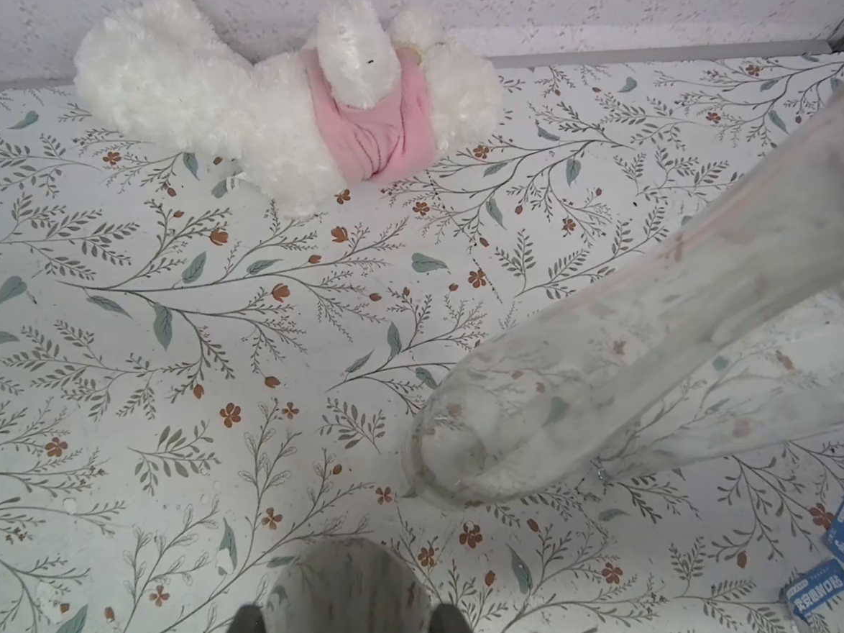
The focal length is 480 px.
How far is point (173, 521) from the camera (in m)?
0.335
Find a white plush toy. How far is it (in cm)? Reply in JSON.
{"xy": [328, 116], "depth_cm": 33.8}
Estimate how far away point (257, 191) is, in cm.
42.5
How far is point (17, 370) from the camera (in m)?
0.362
